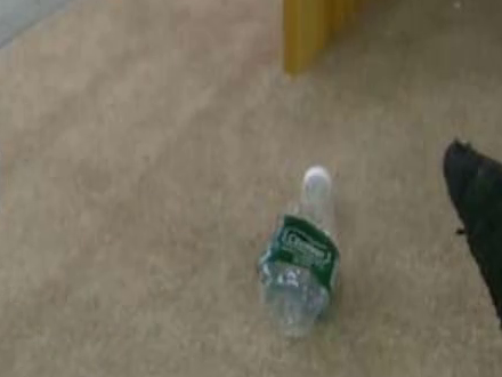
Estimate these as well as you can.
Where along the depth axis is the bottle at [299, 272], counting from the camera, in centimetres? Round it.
Around 50 centimetres.
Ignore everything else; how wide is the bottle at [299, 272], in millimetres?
Around 71 millimetres.
